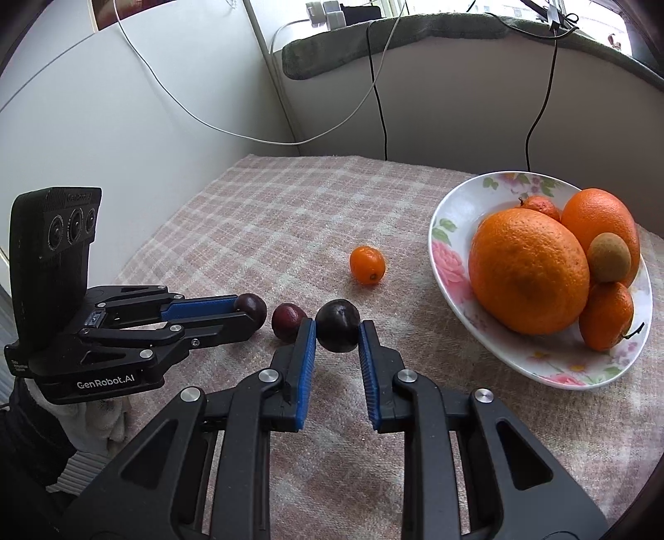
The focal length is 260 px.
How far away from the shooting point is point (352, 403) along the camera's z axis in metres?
0.122

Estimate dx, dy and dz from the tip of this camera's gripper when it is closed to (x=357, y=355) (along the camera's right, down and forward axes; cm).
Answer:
(1.3, 1.9, 1.5)

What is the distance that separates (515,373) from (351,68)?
0.453 m

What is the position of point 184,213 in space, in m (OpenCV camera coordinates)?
(-0.242, -0.080, 0.361)

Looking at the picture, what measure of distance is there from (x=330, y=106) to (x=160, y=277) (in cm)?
40.6

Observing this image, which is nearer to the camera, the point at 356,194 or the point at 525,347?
the point at 525,347

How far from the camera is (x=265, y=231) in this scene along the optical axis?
25.7 centimetres

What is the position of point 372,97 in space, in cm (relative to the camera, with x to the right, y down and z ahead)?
(6.4, -27.1, 35.4)

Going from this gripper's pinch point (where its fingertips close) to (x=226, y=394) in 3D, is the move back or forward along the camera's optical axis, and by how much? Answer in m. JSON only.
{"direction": "back", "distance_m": 0.057}

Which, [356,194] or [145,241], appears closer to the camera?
[356,194]

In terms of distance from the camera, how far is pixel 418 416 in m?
0.059

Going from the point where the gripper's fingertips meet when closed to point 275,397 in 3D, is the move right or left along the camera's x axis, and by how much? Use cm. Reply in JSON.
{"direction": "left", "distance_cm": 2.0}

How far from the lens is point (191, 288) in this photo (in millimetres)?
223

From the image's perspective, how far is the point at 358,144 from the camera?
44.2 centimetres

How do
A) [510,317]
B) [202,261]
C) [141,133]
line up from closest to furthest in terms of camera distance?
1. [510,317]
2. [202,261]
3. [141,133]

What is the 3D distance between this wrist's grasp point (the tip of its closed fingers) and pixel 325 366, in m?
0.030

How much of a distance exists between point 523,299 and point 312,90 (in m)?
0.498

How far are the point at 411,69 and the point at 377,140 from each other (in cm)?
14.9

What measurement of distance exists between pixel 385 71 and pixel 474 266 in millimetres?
356

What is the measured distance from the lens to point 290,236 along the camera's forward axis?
0.786 feet

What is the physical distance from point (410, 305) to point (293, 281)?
0.091 m

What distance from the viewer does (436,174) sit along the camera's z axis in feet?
0.826

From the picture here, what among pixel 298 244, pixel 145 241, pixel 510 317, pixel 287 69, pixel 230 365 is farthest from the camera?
pixel 287 69

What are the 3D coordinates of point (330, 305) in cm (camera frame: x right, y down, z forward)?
(-0.2, 2.1, 12.5)

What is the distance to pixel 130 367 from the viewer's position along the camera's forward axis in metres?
0.080

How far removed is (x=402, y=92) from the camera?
32.1 cm
